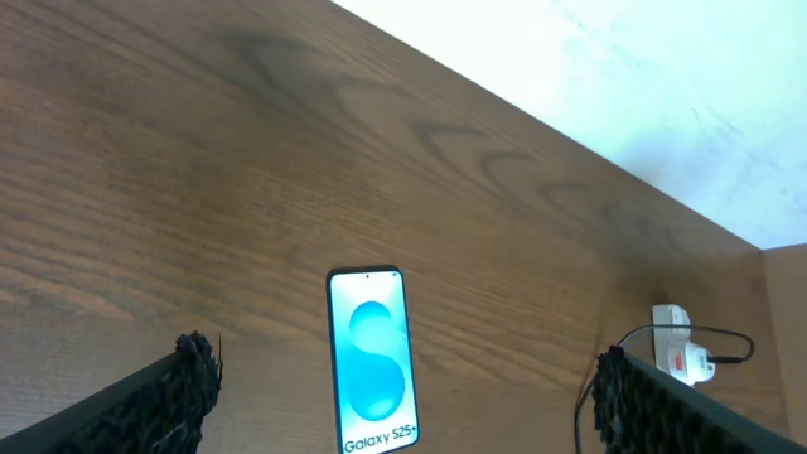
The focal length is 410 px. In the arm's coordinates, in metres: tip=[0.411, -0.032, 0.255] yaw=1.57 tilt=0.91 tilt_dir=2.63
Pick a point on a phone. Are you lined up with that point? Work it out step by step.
Phone: at (371, 347)
Going straight down, the gripper lands at: (221, 357)
Error right in the image ≈ 0.122 m
Error up in the image ≈ 0.010 m
Image right, in the arm's axes = (cos(yaw), sin(yaw)) = (cos(1.57), sin(1.57)) = (0.001, 1.000)
Image up, in the arm's axes = (-sin(yaw), cos(yaw)) = (-1.000, 0.001)
Move = error right × image right + error up × image up = 0.122 × (0.001, 1.000) + 0.010 × (-1.000, 0.001) = (-0.010, 0.122) m
Target = tip + move = (0.411, -0.032) + (-0.010, 0.122) = (0.401, 0.090) m
Distance to move = √((-0.010)² + 0.122²) = 0.122 m
Lined up (within 0.02 m)? 0.122 ≥ 0.02, so no
